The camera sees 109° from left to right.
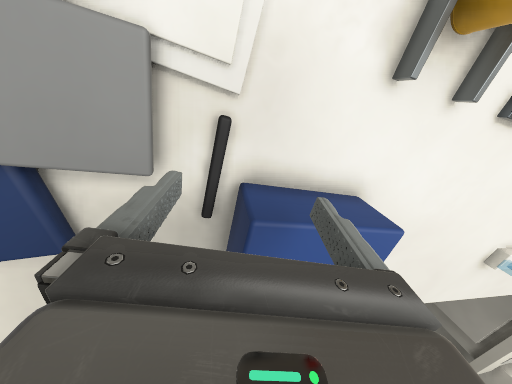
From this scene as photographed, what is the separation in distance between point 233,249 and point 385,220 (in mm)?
221

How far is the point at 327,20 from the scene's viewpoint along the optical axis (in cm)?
20.1

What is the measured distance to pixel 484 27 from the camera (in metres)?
0.213

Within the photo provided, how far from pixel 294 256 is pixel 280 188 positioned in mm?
101

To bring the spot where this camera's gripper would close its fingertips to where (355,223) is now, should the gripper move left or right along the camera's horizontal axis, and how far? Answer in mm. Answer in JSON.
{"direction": "right", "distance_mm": 131}

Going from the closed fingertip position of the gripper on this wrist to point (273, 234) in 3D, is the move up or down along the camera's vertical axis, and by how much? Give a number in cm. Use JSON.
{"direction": "down", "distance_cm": 4.4}

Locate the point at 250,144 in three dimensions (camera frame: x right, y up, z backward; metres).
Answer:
(-0.007, 0.065, -0.249)

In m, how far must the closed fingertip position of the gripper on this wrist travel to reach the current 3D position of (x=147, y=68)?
0.152

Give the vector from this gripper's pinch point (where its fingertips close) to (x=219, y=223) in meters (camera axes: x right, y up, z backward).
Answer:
(-0.056, -0.049, -0.149)

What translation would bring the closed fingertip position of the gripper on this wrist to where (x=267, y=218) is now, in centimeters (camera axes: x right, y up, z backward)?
(1.7, -2.6, -4.5)

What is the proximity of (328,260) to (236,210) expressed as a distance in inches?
5.61

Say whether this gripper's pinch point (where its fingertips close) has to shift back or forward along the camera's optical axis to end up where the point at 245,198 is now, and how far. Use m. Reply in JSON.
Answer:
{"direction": "forward", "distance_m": 0.078}

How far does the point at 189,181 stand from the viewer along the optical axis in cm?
25.7

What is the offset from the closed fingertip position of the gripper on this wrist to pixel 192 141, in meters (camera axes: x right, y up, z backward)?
(-0.076, 0.067, -0.080)

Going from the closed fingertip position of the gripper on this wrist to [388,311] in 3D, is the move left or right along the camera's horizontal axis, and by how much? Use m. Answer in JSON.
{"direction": "right", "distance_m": 0.046}

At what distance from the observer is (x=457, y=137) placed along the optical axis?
31.5 cm

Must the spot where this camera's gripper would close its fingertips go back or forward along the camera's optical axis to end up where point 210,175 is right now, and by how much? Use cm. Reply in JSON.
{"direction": "forward", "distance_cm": 9.3}

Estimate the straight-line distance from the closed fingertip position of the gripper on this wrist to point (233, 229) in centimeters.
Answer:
14.0

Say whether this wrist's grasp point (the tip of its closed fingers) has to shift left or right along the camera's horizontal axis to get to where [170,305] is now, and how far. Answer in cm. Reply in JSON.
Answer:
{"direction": "left", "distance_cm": 1.7}

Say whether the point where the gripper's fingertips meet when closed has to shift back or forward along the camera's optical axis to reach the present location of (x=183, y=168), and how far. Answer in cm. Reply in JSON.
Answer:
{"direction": "forward", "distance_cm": 9.4}
